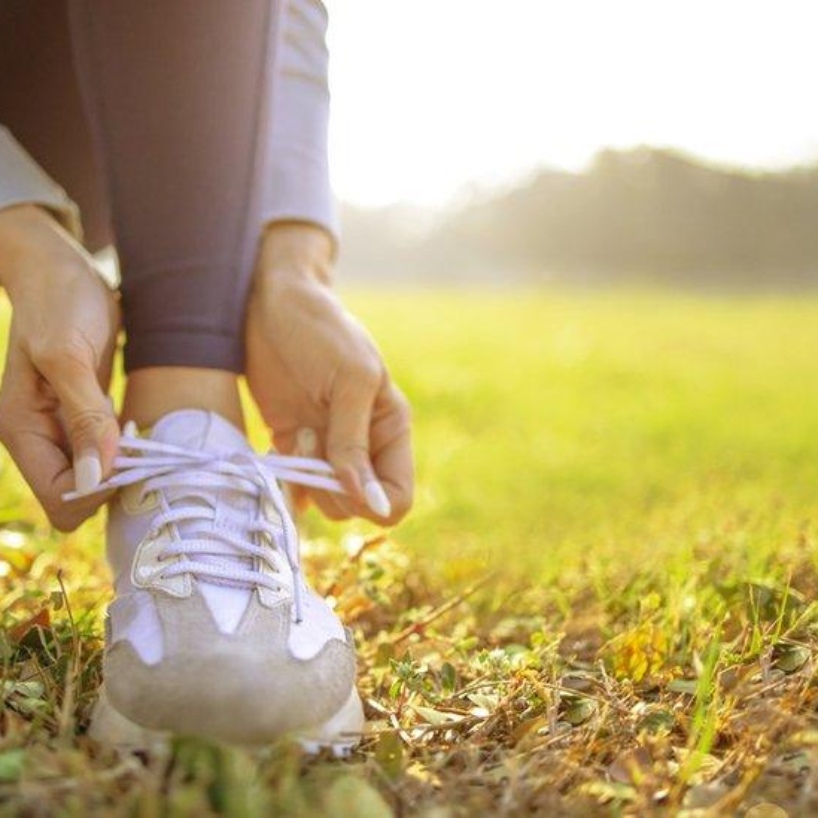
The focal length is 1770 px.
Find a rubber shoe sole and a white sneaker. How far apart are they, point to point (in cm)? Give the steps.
Rubber shoe sole: pixel (157, 741), depth: about 61.8 cm
White sneaker: pixel (216, 598), depth: about 65.8 cm
Gap in the image plane: about 4.8 cm
Depth gap = 65.8 - 61.8 = 4.0 cm
Distance = sqrt(gap in the image plane^2 + depth gap^2) = sqrt(4.8^2 + 4.0^2) = 6.2 cm
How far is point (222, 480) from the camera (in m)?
0.711
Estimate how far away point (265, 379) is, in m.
0.785
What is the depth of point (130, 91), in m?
0.763
